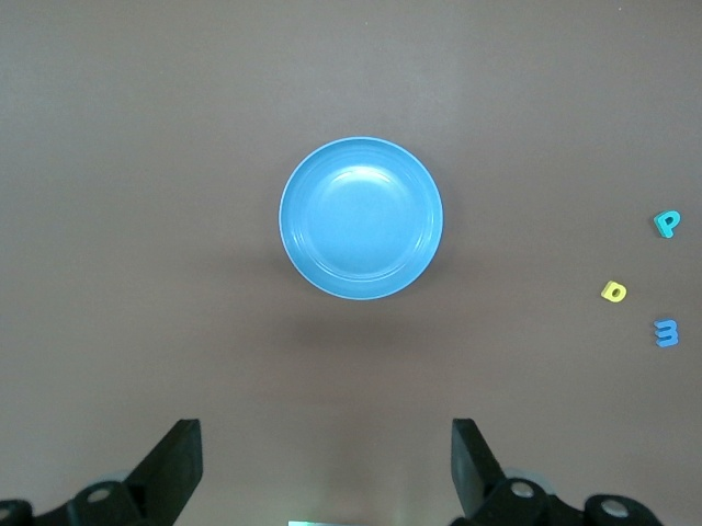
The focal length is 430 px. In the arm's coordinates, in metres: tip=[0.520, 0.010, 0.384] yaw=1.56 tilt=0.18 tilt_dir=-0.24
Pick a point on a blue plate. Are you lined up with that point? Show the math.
Blue plate: at (362, 216)
Spot straight below the gripper: (358, 237)
Error right in the image ~ 0.006 m
Error up in the image ~ 0.026 m
Image right, in the arm's axes = (cos(yaw), sin(yaw)) = (cos(1.56), sin(1.56)) = (0.011, 1.000)
Image up, in the arm's axes = (-sin(yaw), cos(yaw)) = (-1.000, 0.011)
Move = error right * image right + error up * image up = 0.006 * (0.011, 1.000) + 0.026 * (-1.000, 0.011) = (-0.026, 0.006) m
New position = tip + move = (0.520, 0.010) + (-0.026, 0.006) = (0.494, 0.016) m
Length of the move = sqrt((-0.026)**2 + 0.006**2) = 0.027 m
Lined up (within 0.02 m)? 0.027 >= 0.02, so no
